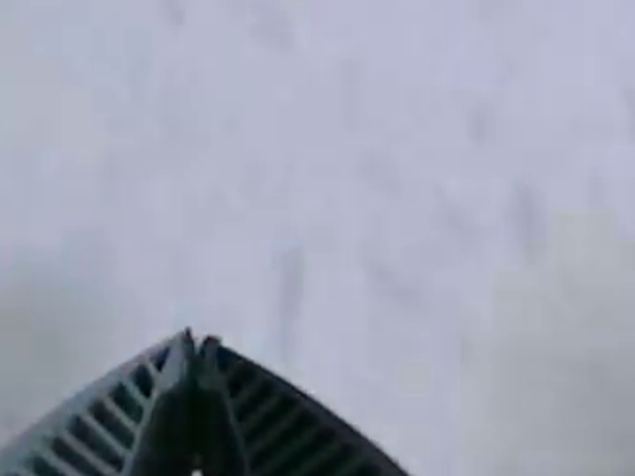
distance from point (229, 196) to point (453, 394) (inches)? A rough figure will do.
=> 2 inches
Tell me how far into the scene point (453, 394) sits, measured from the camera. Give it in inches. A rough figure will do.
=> 6 inches
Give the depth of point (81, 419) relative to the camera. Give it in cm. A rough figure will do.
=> 10 centimetres
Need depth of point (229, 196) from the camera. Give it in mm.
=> 153 millimetres
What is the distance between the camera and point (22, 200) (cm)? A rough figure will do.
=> 15 centimetres
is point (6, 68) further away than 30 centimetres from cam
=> no
